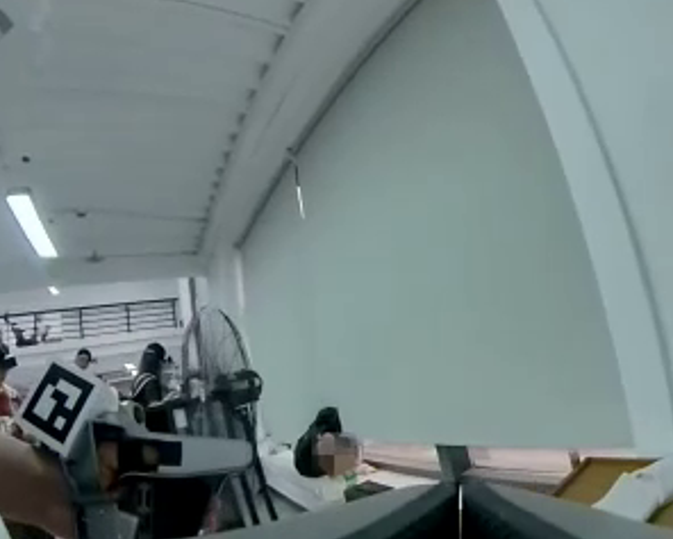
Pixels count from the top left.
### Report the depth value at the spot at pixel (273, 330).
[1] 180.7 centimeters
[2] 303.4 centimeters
2

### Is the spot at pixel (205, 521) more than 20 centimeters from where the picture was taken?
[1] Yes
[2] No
1

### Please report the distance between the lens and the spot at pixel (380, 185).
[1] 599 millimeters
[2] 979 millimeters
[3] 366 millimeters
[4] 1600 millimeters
4

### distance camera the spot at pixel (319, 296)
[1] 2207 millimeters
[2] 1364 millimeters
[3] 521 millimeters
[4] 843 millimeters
1

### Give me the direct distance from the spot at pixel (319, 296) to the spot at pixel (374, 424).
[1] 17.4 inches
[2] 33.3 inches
2

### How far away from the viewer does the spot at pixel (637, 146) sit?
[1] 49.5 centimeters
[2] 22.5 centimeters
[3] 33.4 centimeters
1

